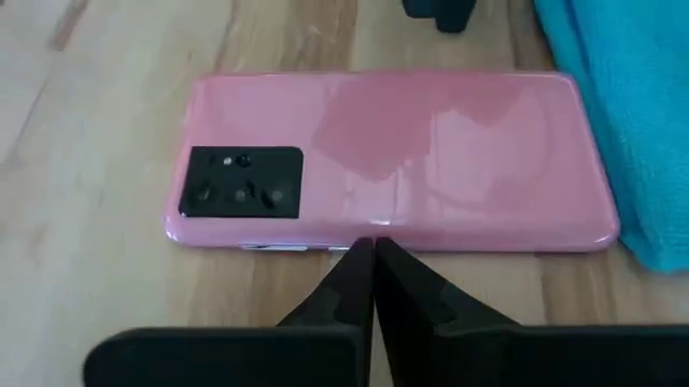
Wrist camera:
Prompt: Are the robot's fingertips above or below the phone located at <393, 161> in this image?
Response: below

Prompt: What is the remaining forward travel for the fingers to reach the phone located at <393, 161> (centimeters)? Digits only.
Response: 2.4

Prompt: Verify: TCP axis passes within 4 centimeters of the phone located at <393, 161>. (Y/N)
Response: Y

